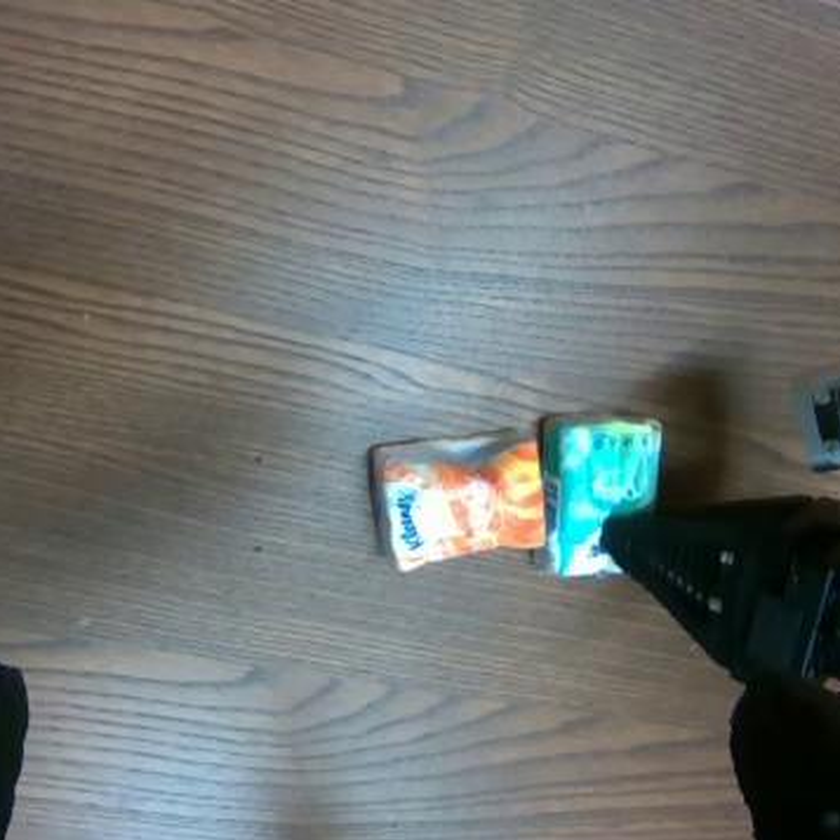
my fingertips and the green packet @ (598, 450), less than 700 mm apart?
Yes.
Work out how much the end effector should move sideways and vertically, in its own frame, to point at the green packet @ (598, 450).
Right by 4.1 in, down by 3.6 in.
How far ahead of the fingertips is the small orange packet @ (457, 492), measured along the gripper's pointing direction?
8.8 in.
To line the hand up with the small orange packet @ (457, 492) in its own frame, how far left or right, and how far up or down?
Right by 1.5 in, down by 4.1 in.
